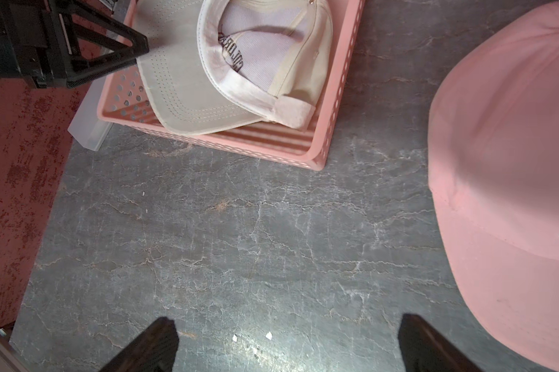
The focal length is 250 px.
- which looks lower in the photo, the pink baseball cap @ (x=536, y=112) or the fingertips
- The fingertips are lower in the photo.
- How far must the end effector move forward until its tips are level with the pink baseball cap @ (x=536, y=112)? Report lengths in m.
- 0.105 m from the fingertips.
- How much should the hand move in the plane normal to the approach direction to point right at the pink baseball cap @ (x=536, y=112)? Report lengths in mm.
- It's 163 mm to the right and 58 mm up.
